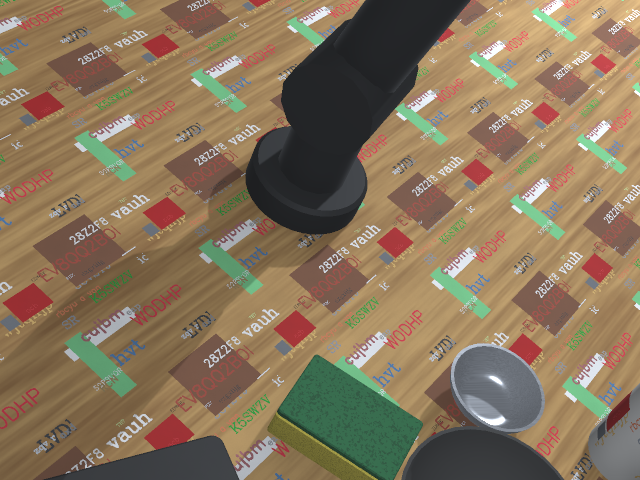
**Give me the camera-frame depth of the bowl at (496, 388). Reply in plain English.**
Approximately 97.2 cm.

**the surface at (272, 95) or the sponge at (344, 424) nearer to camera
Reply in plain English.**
It's the sponge at (344, 424).

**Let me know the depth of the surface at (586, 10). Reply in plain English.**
I'd say 143.7 cm.

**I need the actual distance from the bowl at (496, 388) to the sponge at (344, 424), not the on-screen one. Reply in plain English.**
They're about 18.1 cm apart.

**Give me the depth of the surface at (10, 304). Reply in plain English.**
Approximately 87.0 cm.

